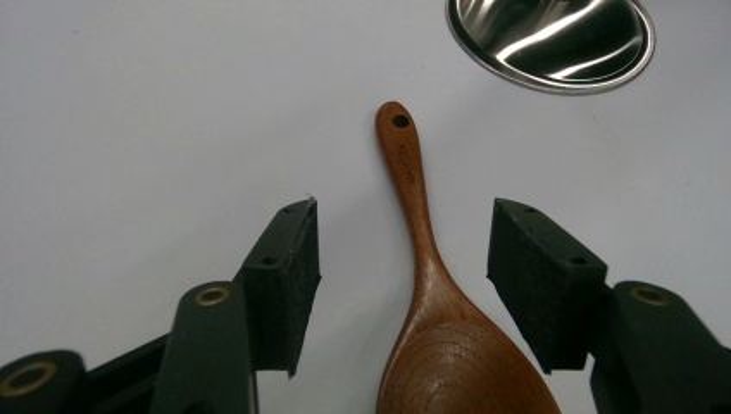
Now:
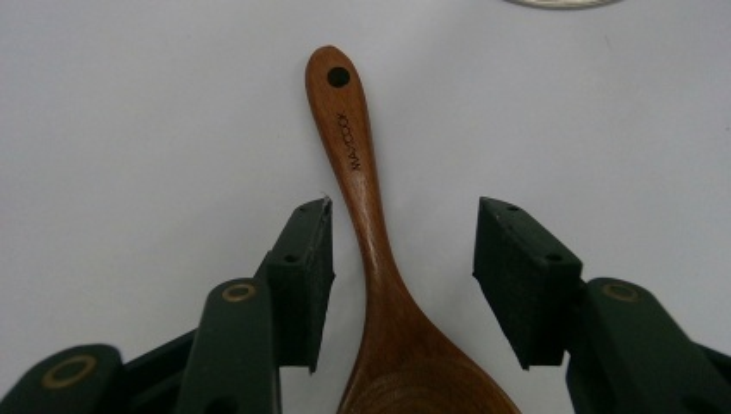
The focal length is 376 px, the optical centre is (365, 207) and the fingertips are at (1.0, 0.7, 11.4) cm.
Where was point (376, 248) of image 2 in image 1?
[428, 238]
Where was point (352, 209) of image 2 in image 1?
[407, 209]
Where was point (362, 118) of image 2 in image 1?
[417, 149]
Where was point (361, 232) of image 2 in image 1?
[414, 225]
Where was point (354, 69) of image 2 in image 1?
[411, 118]
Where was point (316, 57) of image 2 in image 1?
[384, 107]
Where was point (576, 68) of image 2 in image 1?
[573, 133]
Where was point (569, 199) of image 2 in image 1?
[572, 223]
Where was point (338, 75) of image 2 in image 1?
[400, 120]
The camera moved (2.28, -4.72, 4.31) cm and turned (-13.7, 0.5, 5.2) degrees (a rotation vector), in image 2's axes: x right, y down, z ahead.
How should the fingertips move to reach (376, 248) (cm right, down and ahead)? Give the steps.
Match in image 1: (428, 238)
Lens distortion: small
Corrected for the turn = (428, 238) rotated by (13.7, -0.5, -5.2) degrees = (424, 142)
Disparity in y = 142 - 248 = -106 px
Pixels from centre = 142 - 207 = -65 px
Depth = (focal length × move down - pixels from centre × move ahead) / disparity = (376 × (-4.72) - (-65) × 4.31) / (-106) = (-1774.72 - (-280.15)) / (-106) = -1494.57 / (-106) = 14.1 cm
Right of the camera = (x - centre x) × depth / focal length = (376 - 365) × 14.1 / 376 = 0.4 cm
Down from the camera = (y - centre y) × depth / focal length = (248 - 207) × 14.1 / 376 = 1.5 cm
From the fingertips = (right, down, depth) - fingertips = (0.4, 1.5, 14.1) - (1.0, 0.7, 11.4) = (-0.6, 0.8, 2.7) cm
Would closing now pinch that exact spot? no
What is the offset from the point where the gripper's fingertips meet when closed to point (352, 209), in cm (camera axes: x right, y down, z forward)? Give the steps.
Match in image 1: (407, 209)
Lens distortion: small
Corrected for the turn = (407, 209) rotated by (13.7, -0.5, -5.2) degrees = (401, 114)
Disparity in y = 114 - 209 = -95 px
Pixels from centre = 114 - 207 = -93 px
Depth = (focal length × move down - pixels from centre × move ahead) / disparity = (376 × (-4.72) - (-93) × 4.31) / (-95) = (-1774.72 - (-400.83)) / (-95) = -1373.89 / (-95) = 14.5 cm
Right of the camera = (x - centre x) × depth / focal length = (352 - 365) × 14.5 / 376 = -0.5 cm
Down from the camera = (y - centre y) × depth / focal length = (209 - 207) × 14.5 / 376 = 0.1 cm
From the fingertips = (right, down, depth) - fingertips = (-0.5, 0.1, 14.5) - (1.0, 0.7, 11.4) = (-1.5, -0.6, 3.1) cm
Would closing now pinch that exact spot? no
